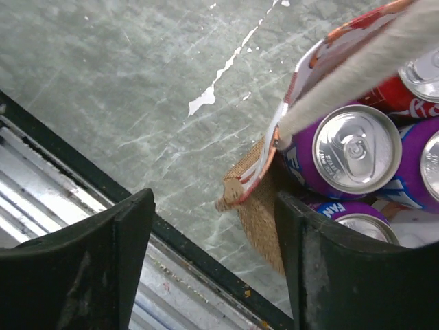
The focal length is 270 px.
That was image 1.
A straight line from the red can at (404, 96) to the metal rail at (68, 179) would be 30.9 cm long.
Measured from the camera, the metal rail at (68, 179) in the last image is 28.6 cm away.
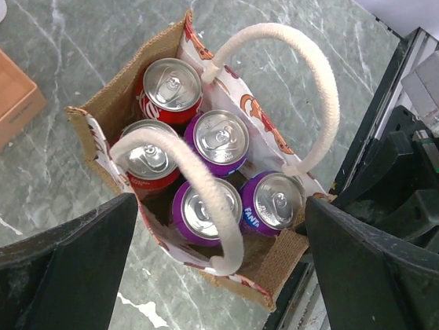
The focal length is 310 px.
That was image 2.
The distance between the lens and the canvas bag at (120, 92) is 25.7 cm.
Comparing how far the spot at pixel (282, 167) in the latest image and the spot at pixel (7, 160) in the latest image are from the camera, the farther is the spot at pixel (7, 160) in the latest image.
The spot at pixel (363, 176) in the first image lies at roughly 16.2 cm from the camera.
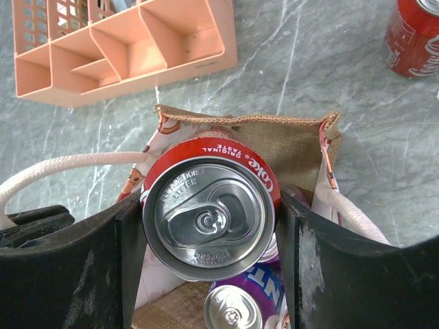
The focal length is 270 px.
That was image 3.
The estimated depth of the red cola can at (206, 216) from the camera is 11.2 cm.
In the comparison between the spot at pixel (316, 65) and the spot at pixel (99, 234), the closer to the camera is the spot at pixel (99, 234).
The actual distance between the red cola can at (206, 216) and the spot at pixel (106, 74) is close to 39.2 cm.
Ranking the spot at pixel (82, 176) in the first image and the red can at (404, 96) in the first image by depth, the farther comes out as the spot at pixel (82, 176) in the first image.
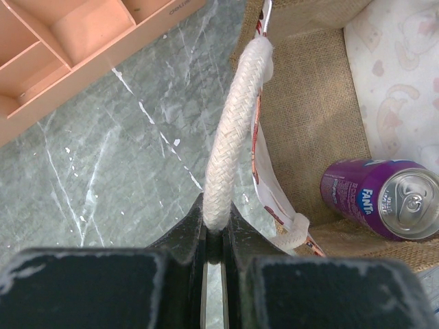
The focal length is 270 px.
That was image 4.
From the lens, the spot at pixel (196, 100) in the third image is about 37.6 cm away.
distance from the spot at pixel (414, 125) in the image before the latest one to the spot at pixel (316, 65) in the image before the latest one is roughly 12.2 cm
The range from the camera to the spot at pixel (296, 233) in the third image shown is 10.1 cm.
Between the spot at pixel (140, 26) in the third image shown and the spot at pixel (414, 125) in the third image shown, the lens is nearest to the spot at pixel (414, 125) in the third image shown.
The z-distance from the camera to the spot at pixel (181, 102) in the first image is 28.0 cm.
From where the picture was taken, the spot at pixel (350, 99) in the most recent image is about 30.3 cm away.
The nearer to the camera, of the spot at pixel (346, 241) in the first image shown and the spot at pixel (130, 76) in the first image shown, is the spot at pixel (346, 241) in the first image shown.
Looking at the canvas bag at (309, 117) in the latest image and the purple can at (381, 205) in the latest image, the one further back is the canvas bag.
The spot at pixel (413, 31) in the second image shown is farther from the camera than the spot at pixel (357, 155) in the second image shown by 11.9 cm.
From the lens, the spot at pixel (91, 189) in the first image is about 28.8 cm away.
